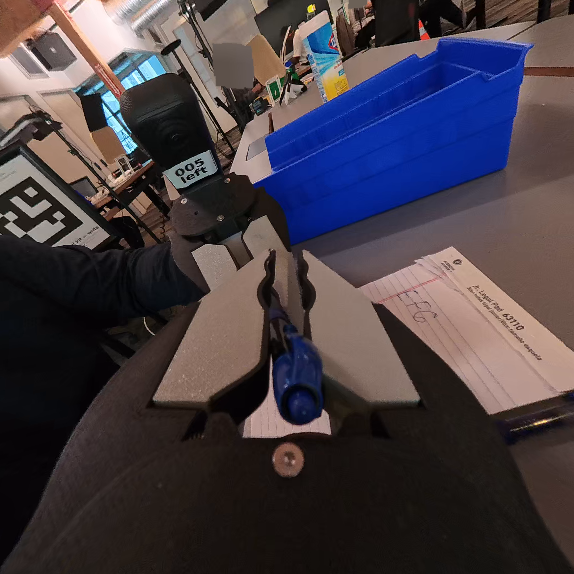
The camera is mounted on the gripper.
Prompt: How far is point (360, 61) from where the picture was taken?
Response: 118.3 centimeters

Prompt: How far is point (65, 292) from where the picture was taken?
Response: 36.9 centimeters

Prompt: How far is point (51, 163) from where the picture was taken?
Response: 347.1 centimeters

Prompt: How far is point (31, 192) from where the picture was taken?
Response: 67.3 centimeters

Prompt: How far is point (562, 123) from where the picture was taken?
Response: 27.4 centimeters

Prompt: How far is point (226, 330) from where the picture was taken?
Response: 8.4 centimeters

